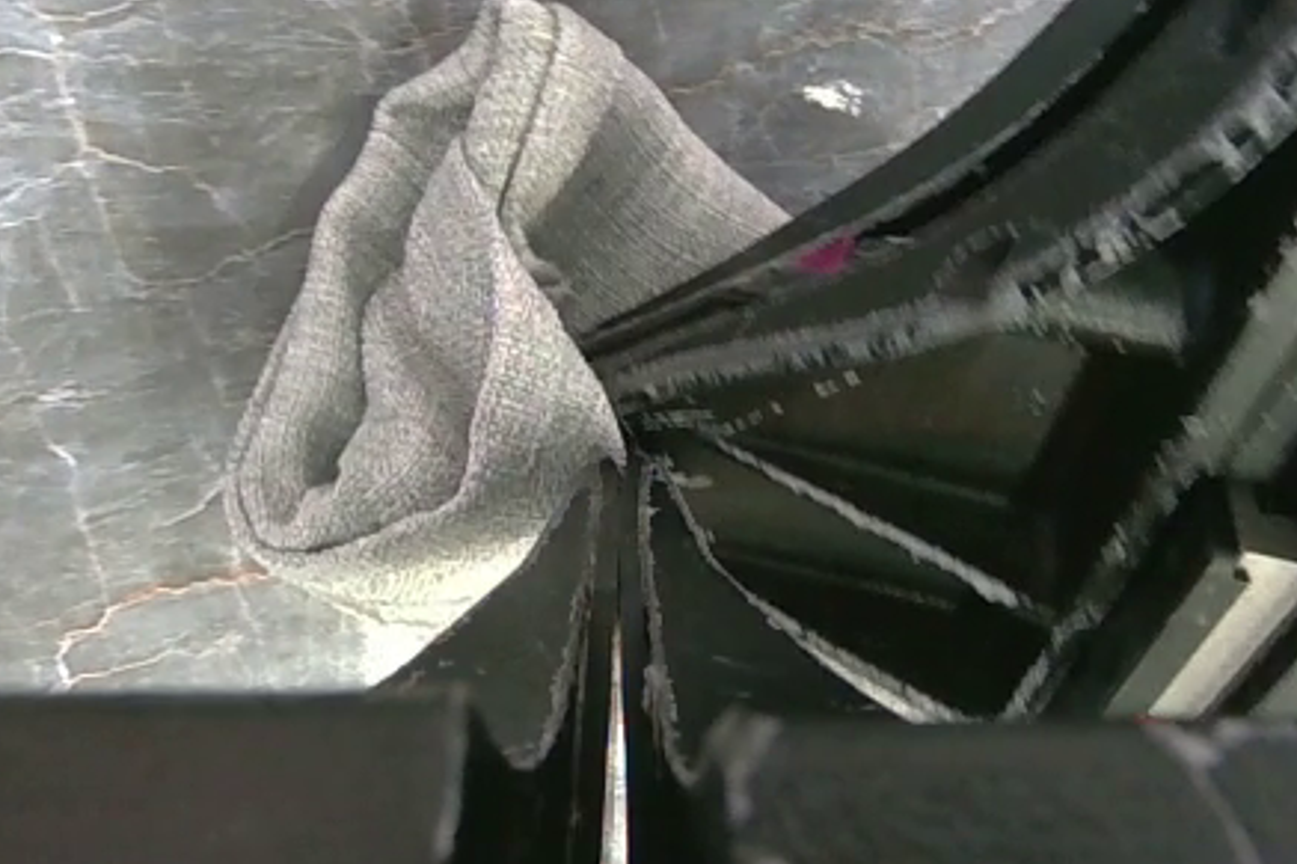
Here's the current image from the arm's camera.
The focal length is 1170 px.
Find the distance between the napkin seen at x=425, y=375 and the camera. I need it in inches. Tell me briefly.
The distance from the camera to the napkin seen at x=425, y=375 is 6.1 in.
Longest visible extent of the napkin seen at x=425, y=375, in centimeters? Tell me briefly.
Along its longest axis, the napkin seen at x=425, y=375 measures 8.4 cm.
